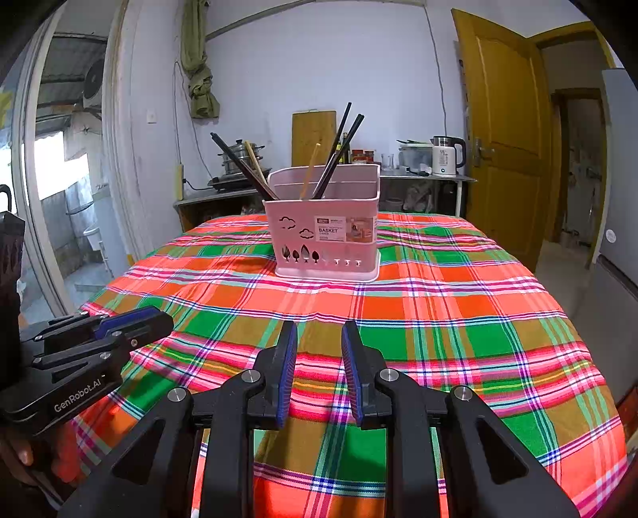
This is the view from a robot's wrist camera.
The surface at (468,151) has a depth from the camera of 121 centimeters.
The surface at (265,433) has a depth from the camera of 14 centimeters.
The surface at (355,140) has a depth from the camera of 155 centimeters.
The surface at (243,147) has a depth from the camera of 135 centimeters.
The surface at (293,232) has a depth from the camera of 31 centimeters.
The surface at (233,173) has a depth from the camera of 139 centimeters.
